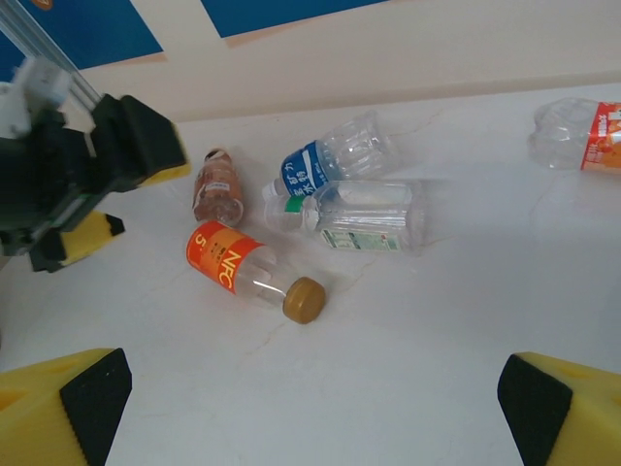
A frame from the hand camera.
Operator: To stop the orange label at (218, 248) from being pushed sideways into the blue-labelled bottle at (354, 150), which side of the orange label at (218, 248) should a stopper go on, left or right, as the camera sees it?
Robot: right
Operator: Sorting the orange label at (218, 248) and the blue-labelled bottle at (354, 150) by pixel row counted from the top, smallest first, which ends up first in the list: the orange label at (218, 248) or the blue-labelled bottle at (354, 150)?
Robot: the blue-labelled bottle
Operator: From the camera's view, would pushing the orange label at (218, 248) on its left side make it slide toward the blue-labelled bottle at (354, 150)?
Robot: yes
